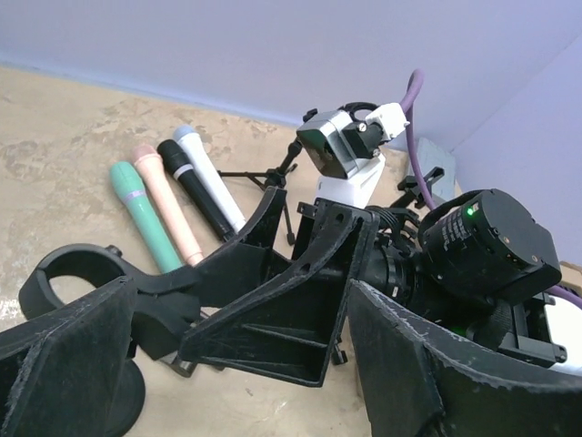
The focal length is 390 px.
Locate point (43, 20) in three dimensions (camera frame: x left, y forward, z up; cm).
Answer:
(42.3, 63.3, 33.7)

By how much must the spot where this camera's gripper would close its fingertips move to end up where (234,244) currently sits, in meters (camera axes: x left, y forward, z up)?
(0.023, 0.137, 0.007)

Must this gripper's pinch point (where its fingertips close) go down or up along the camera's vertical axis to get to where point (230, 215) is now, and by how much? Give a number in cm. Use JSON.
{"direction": "up", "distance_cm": 3.1}

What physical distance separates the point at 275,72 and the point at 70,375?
0.801 metres

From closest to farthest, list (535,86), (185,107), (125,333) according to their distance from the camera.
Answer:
(125,333) < (185,107) < (535,86)

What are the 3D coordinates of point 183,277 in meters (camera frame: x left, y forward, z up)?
(0.069, 0.243, -0.037)

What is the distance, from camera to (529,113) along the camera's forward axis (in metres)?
0.961

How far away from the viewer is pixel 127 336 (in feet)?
0.437

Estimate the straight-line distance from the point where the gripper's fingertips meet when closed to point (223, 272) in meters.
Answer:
0.129

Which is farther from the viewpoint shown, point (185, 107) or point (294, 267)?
point (185, 107)

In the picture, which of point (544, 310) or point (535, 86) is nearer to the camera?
point (544, 310)

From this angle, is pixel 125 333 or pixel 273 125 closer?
pixel 125 333

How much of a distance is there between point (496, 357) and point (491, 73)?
1.007 metres

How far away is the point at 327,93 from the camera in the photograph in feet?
2.901

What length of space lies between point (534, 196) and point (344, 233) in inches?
35.20

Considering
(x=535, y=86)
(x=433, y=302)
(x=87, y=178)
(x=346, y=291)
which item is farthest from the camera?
(x=535, y=86)

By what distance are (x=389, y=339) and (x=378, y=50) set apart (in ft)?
2.704

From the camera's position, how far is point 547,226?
2.936 feet

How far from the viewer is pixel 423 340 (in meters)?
0.091

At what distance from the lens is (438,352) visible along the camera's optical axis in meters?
0.082

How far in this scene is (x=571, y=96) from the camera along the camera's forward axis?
2.900ft

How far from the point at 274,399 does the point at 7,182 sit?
19.68 inches

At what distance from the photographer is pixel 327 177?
0.278m

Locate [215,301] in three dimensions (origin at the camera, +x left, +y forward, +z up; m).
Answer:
(0.052, 0.265, -0.057)

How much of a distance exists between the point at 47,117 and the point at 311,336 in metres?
0.641

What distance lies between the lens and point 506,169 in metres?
0.997

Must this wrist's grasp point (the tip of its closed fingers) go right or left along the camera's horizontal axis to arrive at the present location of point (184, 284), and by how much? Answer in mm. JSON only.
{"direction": "left", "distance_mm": 49}
